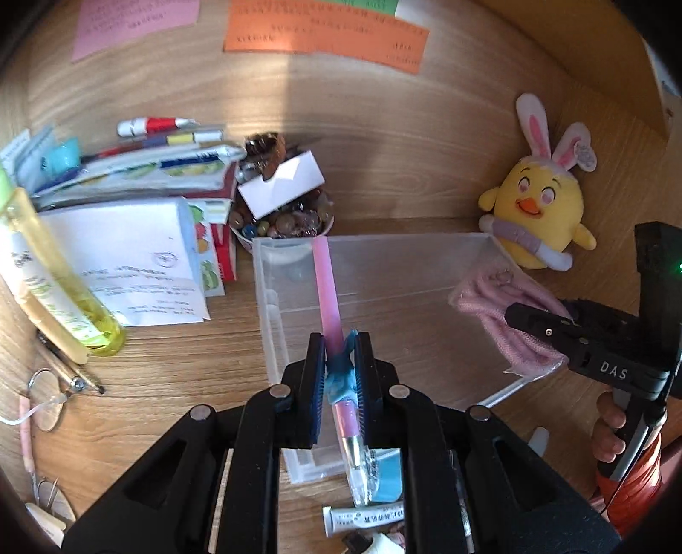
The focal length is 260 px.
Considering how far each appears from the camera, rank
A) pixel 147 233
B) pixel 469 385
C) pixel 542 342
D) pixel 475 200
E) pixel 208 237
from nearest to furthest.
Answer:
pixel 147 233, pixel 542 342, pixel 208 237, pixel 469 385, pixel 475 200

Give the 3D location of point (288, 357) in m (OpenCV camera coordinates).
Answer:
(-0.044, 0.069, 0.210)

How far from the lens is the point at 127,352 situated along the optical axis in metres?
0.17

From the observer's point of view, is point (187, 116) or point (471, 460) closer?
point (471, 460)

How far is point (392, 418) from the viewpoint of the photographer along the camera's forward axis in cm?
6.9

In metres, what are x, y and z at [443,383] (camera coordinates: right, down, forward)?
(0.093, 0.098, 0.212)

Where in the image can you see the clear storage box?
(384,273)

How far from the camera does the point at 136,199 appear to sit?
106 mm

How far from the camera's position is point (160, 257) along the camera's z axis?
13.7 centimetres

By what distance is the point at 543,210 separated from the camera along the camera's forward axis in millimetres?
281

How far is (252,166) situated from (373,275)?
0.499ft

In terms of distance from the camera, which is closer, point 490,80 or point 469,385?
point 469,385

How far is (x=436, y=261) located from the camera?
267mm

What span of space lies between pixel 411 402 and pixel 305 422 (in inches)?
1.25

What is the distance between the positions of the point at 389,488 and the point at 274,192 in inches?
9.58

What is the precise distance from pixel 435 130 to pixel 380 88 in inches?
3.86

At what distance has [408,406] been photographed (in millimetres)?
68

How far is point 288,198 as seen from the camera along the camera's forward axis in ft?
0.74
